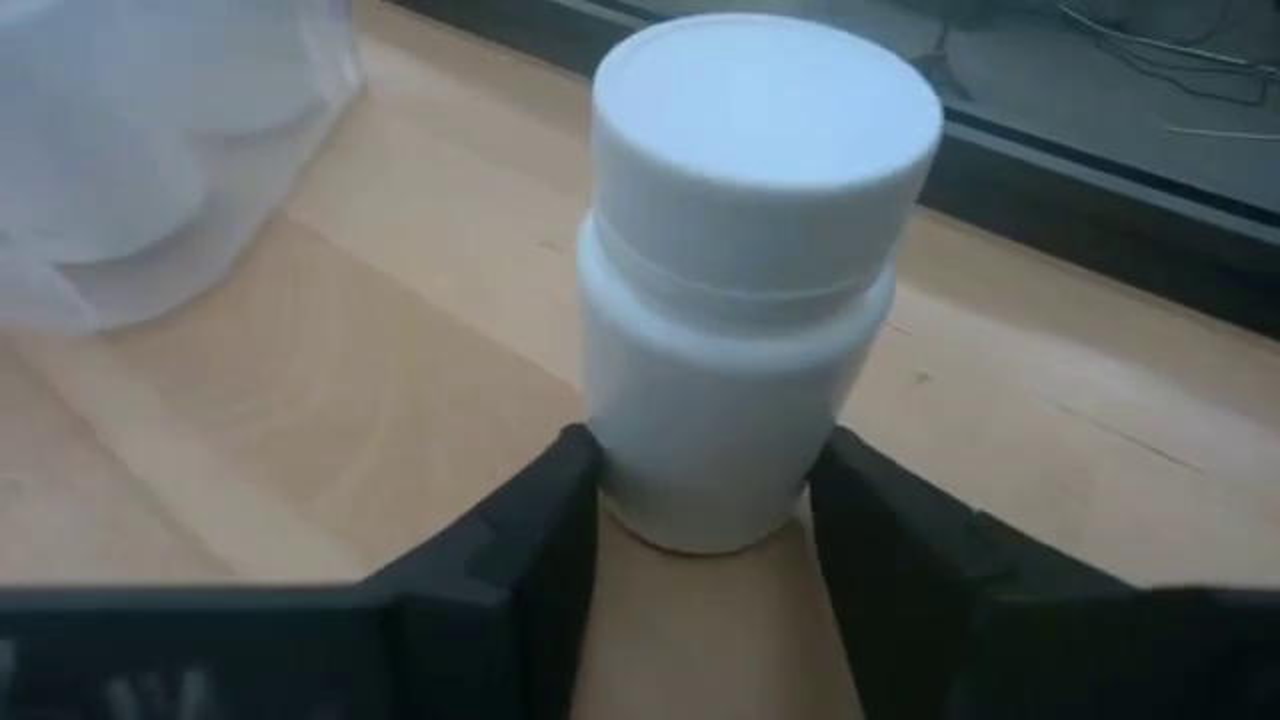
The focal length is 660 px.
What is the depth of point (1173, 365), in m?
0.137
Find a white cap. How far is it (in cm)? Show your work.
Location: (767, 133)
Endpoints: (592, 149), (928, 160)
Span in the image = sqrt((928 - 592)^2 + (160 - 149)^2) = 336 px
True span: about 3.2 cm
Depth = focal length * true span / span in the image = 660 * 3.2 / 336 = 6.3 cm
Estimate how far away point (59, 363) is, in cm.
13.2
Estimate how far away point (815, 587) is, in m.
0.105
